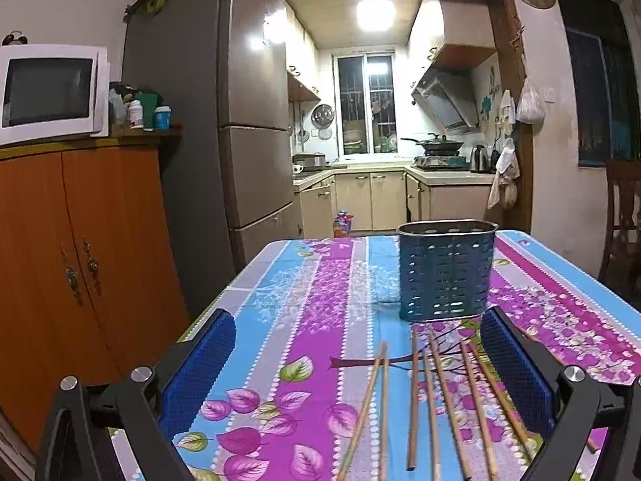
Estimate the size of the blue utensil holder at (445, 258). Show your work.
True span ≈ 15.4 cm
Edges: (447, 220), (450, 318)
Span in the image = √((450 − 447)² + (318 − 220)²) = 98 px
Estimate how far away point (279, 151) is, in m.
1.279
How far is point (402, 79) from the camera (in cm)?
347.9
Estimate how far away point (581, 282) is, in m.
0.478
